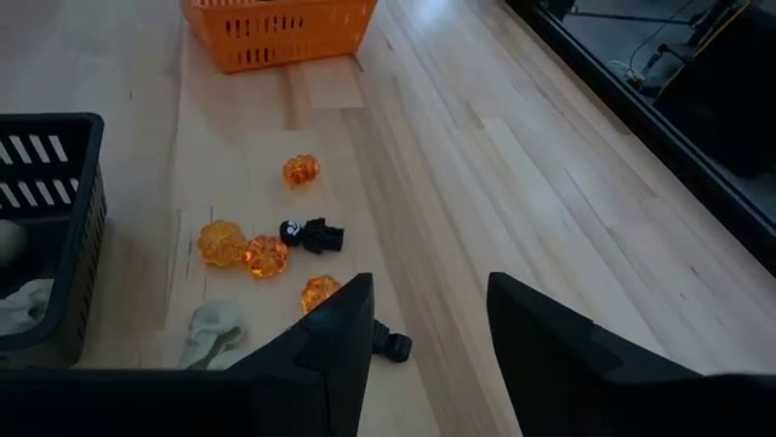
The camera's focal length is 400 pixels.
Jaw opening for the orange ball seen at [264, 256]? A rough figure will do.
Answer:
2 centimeters
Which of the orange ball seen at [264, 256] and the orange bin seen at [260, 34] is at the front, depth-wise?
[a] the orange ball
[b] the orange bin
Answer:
[a] the orange ball
